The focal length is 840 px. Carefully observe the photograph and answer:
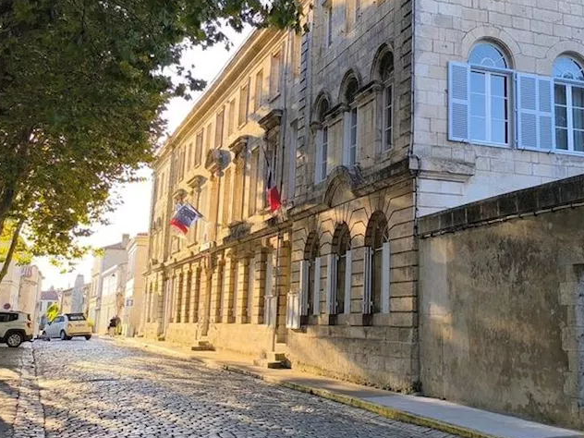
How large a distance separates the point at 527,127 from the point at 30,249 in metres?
31.1

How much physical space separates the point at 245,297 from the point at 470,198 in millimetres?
14558

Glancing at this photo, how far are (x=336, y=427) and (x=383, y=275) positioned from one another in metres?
5.96

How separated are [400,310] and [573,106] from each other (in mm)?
5976

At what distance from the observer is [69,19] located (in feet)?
42.9

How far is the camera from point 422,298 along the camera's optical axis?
52.5ft

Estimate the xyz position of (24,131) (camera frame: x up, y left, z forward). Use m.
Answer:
(2.27, 6.73, 22.49)

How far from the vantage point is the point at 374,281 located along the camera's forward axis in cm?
1854

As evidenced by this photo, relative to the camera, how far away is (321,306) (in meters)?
21.6

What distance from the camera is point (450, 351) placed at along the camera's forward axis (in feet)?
48.2

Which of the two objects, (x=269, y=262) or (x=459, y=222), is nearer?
(x=459, y=222)

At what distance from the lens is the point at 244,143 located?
3119cm

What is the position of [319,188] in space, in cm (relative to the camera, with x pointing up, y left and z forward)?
(80, -73, 2235)

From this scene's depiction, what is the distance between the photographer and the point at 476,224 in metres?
13.6

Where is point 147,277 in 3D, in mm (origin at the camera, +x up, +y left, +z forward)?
(-3650, 9100, 56496)

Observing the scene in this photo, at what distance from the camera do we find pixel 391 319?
1726 cm

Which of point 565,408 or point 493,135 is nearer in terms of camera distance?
point 565,408

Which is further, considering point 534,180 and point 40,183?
point 40,183

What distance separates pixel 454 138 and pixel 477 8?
2983mm

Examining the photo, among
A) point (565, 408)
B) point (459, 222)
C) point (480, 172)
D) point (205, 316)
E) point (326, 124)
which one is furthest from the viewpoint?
point (205, 316)

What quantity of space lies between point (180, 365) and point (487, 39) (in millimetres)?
13930

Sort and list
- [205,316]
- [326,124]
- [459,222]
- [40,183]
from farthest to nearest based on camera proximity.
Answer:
[205,316] > [40,183] > [326,124] > [459,222]

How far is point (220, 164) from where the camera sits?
34.8 metres
